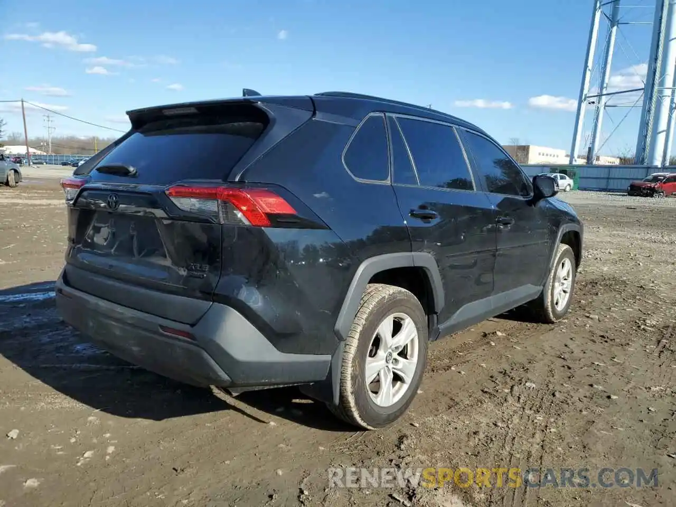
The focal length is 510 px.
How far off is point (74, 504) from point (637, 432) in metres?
3.05

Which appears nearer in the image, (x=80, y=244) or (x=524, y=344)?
(x=80, y=244)

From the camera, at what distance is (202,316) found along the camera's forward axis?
230cm

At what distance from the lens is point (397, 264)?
2863mm

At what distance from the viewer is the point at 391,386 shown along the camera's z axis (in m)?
3.00

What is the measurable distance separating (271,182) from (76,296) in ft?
4.51

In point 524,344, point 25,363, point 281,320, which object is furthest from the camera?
point 524,344

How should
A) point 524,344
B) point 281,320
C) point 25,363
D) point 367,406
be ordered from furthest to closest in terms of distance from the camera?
point 524,344 > point 25,363 > point 367,406 > point 281,320

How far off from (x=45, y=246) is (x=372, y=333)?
7359 mm

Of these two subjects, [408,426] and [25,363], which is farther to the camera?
[25,363]

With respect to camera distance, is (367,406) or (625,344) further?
(625,344)

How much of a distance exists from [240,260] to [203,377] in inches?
22.6

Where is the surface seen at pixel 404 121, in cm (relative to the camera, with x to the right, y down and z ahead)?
(44, -86, 331)

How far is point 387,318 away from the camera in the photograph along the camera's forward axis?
2861mm

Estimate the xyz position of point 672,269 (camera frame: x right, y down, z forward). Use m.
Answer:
(5.26, 0.25, 7.96)

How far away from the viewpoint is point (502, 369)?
3926mm

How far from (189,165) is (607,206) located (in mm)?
26075

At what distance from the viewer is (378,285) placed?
2.89 metres

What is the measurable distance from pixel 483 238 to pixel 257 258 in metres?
1.94

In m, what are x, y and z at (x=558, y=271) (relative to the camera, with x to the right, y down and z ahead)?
(2.19, 0.18, 5.04)

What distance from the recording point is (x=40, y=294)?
540 centimetres

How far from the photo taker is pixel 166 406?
3135 mm

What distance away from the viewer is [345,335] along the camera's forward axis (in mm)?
2619
